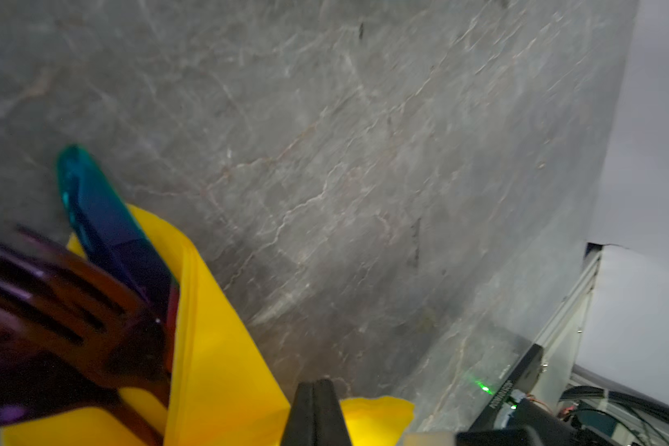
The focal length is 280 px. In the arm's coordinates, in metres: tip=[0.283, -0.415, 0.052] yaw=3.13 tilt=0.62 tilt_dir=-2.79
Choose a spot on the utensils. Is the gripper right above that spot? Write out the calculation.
Utensils: at (82, 323)
Spot straight below the gripper: (264, 348)
Error right in the image ≈ -0.055 m
Error up in the image ≈ 0.035 m
Image right, in the arm's axes = (cos(yaw), sin(yaw)) = (cos(3.13), sin(3.13)) = (-1.000, 0.012)
Image up, in the arm's axes = (-sin(yaw), cos(yaw)) = (-0.012, -1.000)
Move = error right × image right + error up × image up = -0.055 × (-1.000, 0.012) + 0.035 × (-0.012, -1.000) = (0.055, -0.036) m
New position = tip + move = (0.283, -0.415) + (0.055, -0.036) = (0.338, -0.451) m
Distance to move = √(0.055² + (-0.036)²) = 0.066 m
Lined up (within 0.02 m)? 0.066 ≥ 0.02, so no
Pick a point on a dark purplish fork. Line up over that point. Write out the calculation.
Dark purplish fork: at (52, 297)
Spot straight below the gripper: (264, 348)
Error right in the image ≈ -0.060 m
Error up in the image ≈ 0.042 m
Image right, in the arm's axes = (cos(yaw), sin(yaw)) = (cos(3.13), sin(3.13)) = (-1.000, 0.012)
Image up, in the arm's axes = (-sin(yaw), cos(yaw)) = (-0.012, -1.000)
Move = error right × image right + error up × image up = -0.060 × (-1.000, 0.012) + 0.042 × (-0.012, -1.000) = (0.059, -0.043) m
New position = tip + move = (0.283, -0.415) + (0.059, -0.043) = (0.342, -0.458) m
Distance to move = √(0.059² + (-0.043)²) = 0.073 m
Lined up before the move (within 0.02 m)? 0.073 ≥ 0.02, so no
